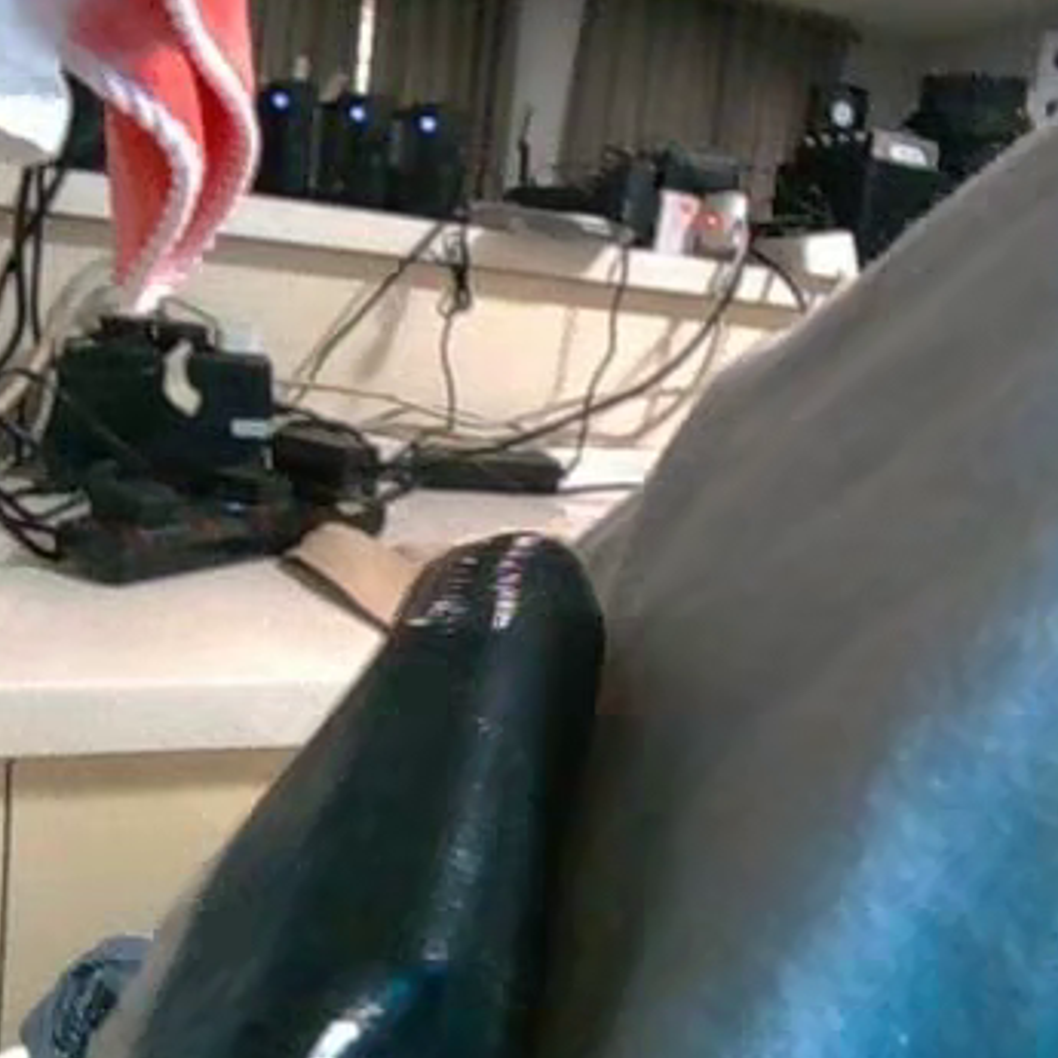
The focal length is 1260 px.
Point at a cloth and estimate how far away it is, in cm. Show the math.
Location: (157, 47)
Opposite edges: (75, 26), (246, 11)
Size in the image = √((246 − 75)² + (26 − 11)²) = 172 px
Actual size ≈ 6.2 cm
Distance = focal length × actual size / size in the image = 1260 × 6.2 / 172 = 45.4 cm
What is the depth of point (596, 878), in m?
0.068
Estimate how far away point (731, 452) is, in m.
0.104
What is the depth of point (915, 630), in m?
0.063
